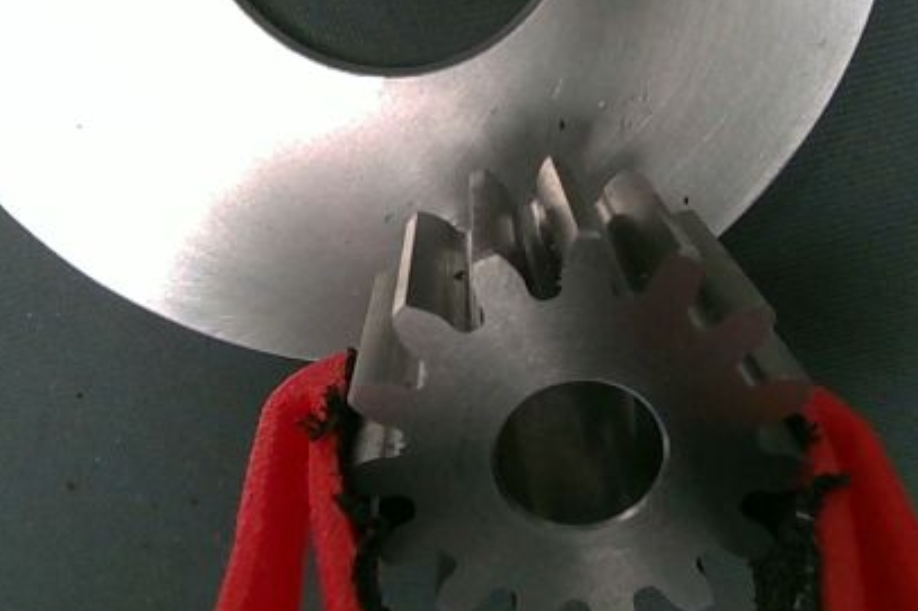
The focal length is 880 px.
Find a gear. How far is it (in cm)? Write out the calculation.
Position in the image: (560, 474)
Edges: (356, 369), (794, 442)
Apparent size = √((794 − 356)² + (442 − 369)²) = 444 px
True size ≈ 4.0 cm
Distance = focal length × true size / apparent size = 880 × 4.0 / 444 = 7.9 cm
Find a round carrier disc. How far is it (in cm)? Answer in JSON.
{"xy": [231, 174], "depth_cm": 12.0}
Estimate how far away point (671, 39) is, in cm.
12.0
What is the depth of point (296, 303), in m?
0.127
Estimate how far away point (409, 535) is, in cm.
7.9
